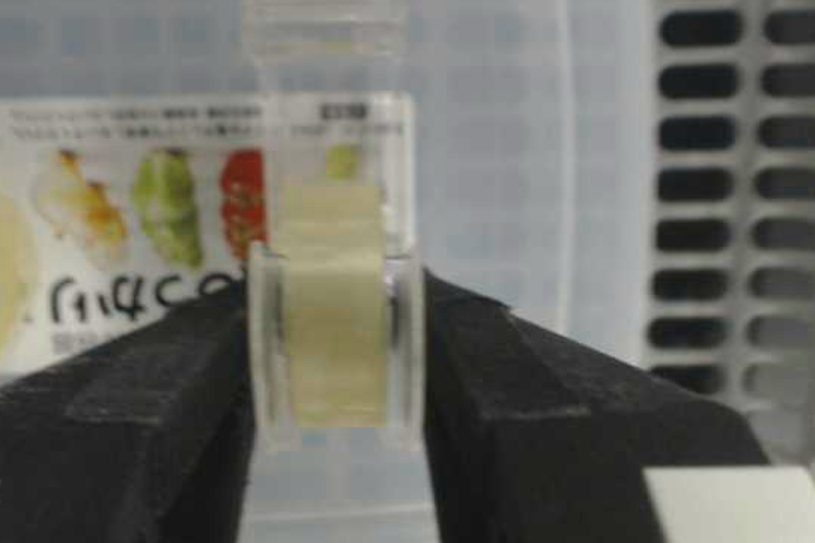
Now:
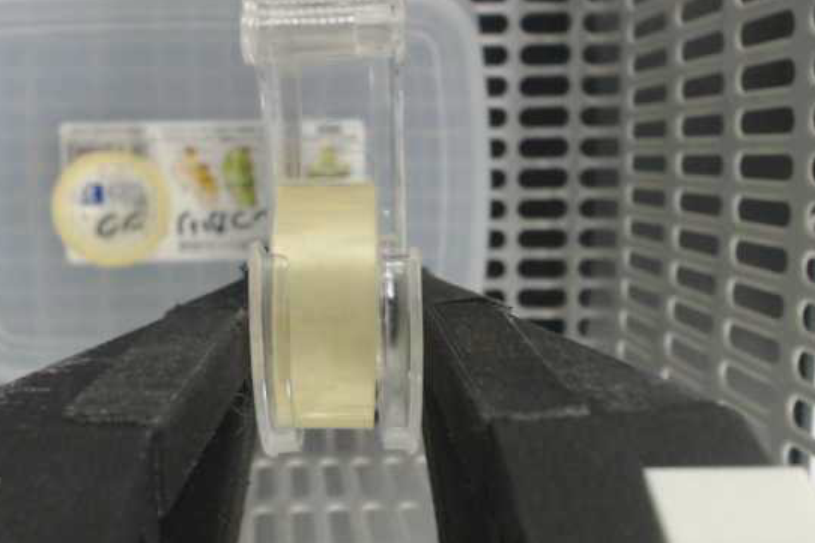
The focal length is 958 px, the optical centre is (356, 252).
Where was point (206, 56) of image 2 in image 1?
out of view
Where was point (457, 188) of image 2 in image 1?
[594, 221]
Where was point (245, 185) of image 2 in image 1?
[180, 223]
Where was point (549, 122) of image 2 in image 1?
[705, 90]
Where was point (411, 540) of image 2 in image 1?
out of view
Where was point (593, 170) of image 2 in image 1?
[776, 169]
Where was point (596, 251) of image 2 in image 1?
[782, 303]
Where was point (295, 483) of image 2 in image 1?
out of view
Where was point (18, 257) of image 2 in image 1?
out of view
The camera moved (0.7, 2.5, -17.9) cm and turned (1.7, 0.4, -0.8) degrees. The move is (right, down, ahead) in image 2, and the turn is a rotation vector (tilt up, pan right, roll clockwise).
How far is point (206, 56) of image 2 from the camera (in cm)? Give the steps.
In image 1: out of view, so can't triangulate
Estimated depth ≈ 35.8 cm
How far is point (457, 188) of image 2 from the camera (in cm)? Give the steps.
In image 1: (594, 221)
Lens distortion: small
Corrected for the turn = (594, 221) rotated by (-1.7, -0.4, 0.8) degrees = (587, 253)
Shift in x = 587 - 457 = 130 px
Pixels from centre = 587 - 356 = 231 px
Depth = (focal length × move right - pixels from centre × move ahead) / shift = (958 × 0.7 - 231 × (-17.9)) / 130 = (670.6 - (-4134.9)) / 130 = 4805.5 / 130 = 37.0 cm
